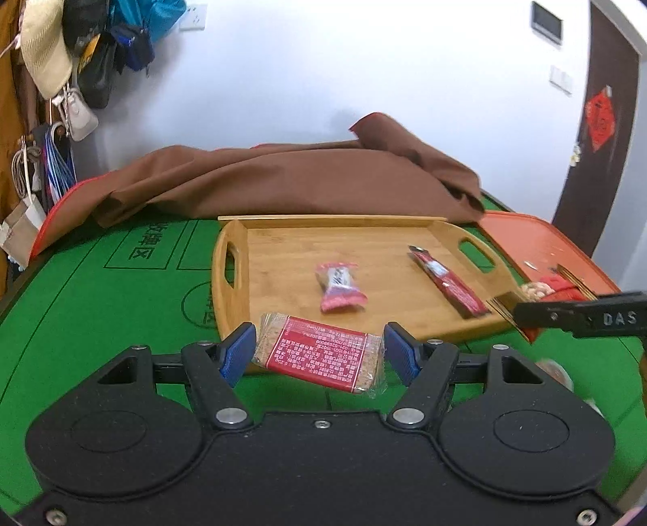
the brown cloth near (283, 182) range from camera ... 468 millimetres
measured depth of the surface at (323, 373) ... 136 millimetres
